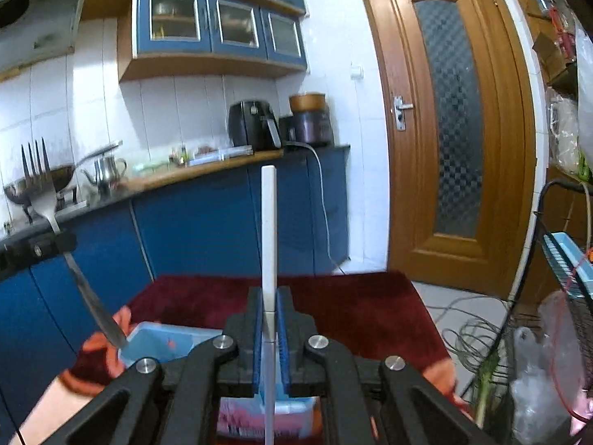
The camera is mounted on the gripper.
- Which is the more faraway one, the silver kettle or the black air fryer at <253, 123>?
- I think the black air fryer.
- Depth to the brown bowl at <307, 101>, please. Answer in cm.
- 128.3 cm, roughly.
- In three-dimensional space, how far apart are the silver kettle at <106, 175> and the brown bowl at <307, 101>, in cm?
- It's about 112.0 cm.
